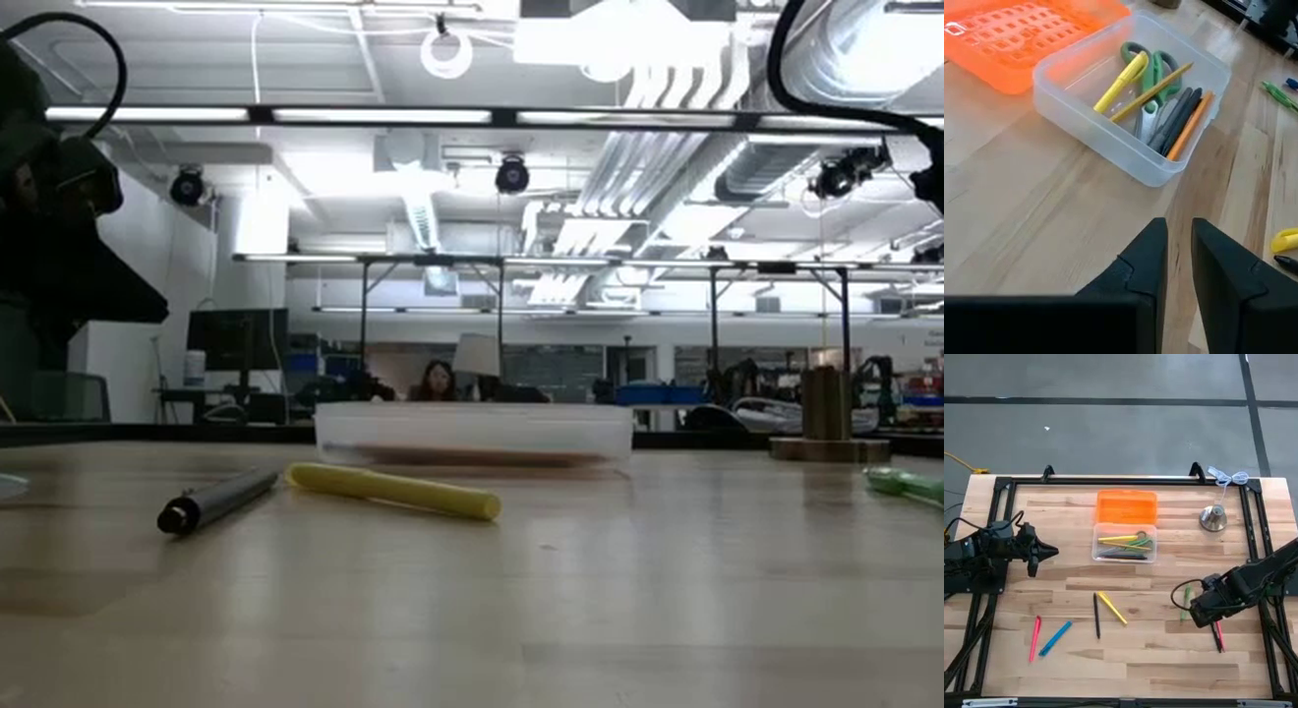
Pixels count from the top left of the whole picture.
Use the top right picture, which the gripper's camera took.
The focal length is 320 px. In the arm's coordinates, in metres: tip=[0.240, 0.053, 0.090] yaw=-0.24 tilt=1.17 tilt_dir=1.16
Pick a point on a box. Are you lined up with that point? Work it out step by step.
Box: at (1131, 98)
Where the gripper would land if lowered straight down: (1104, 332)
Error right in the image: about -0.003 m
Error up in the image: about 0.213 m
Image right, in the arm's axes = (cos(yaw), sin(yaw)) = (cos(-0.24), sin(-0.24)) = (0.971, -0.238)
Image up, in the arm's axes = (-sin(yaw), cos(yaw)) = (0.238, 0.971)
Move = error right * image right + error up * image up = -0.003 * (0.971, -0.238) + 0.213 * (0.238, 0.971) = (0.048, 0.208) m
Goal = tip + move = (0.240, 0.053) + (0.048, 0.208) = (0.288, 0.261) m
Length of the move = sqrt(0.048^2 + 0.208^2) = 0.213 m
Lined up (within 0.02 m)? 0.213 >= 0.02, so no
